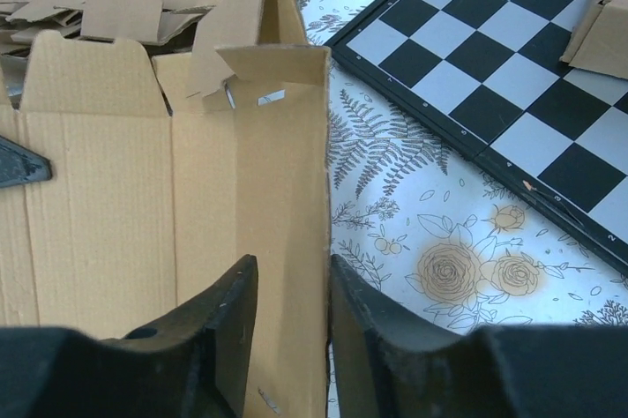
**If the chessboard @ (552, 123) stays put, does the gripper need to shift left to align with it?
[A] No
[B] Yes**
[A]

**Should the box @ (183, 190) go down or up in the frame in order to reach the chessboard @ (552, 123)?
[A] down
[B] up**
[B]

**With the wrist camera held in place, toward which side should the box @ (183, 190) be moved to centre it horizontally in the image?
[A] right
[B] left**
[A]

